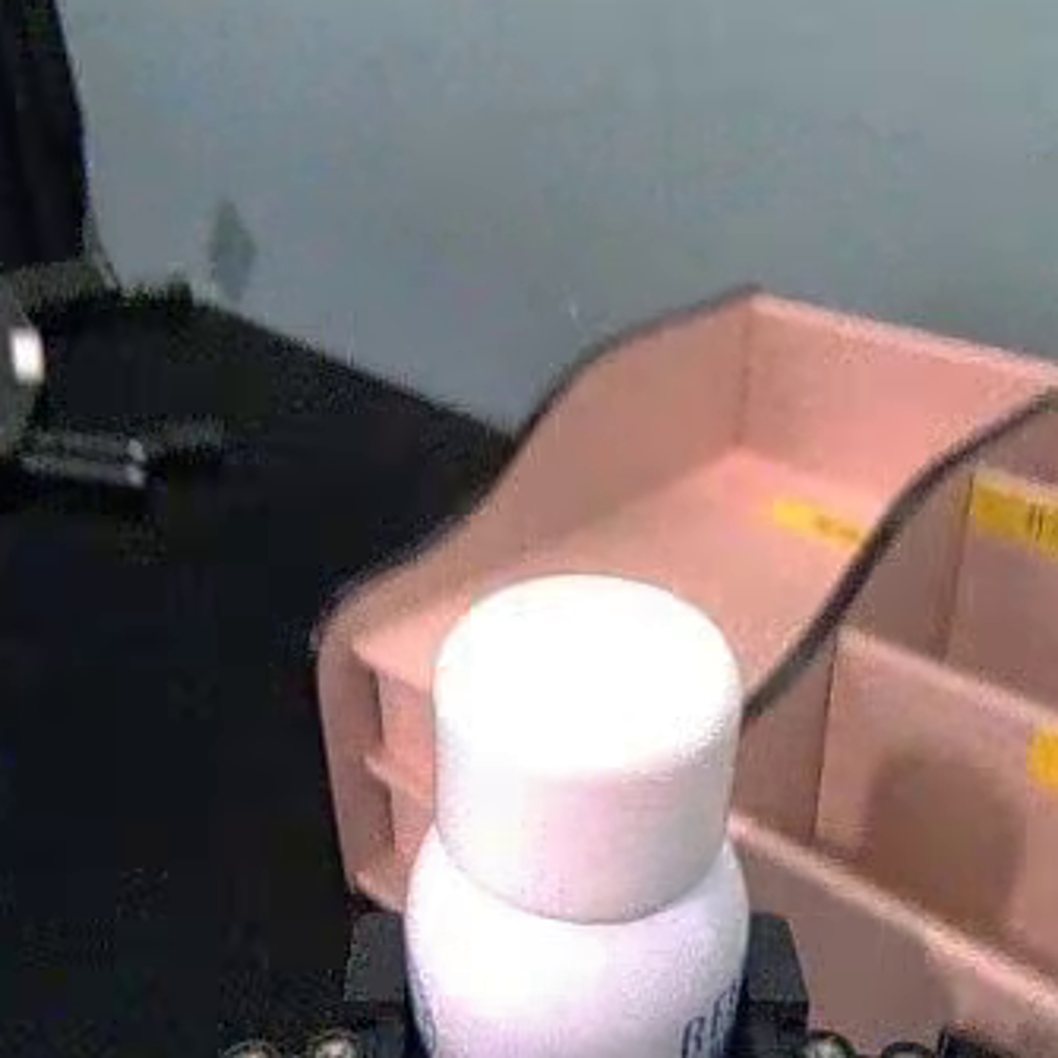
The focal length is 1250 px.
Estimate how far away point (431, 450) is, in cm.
65.2
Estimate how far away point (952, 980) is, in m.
0.222
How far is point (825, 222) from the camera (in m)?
0.477
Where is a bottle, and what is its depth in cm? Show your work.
Position in the image: (573, 920)
Edges: (408, 905), (742, 896)
Span in the image = √((742 - 408)² + (905 - 896)²) = 334 px
Actual span ≈ 3.7 cm
Distance = focal length × actual span / span in the image = 1250 × 3.7 / 334 = 13.8 cm
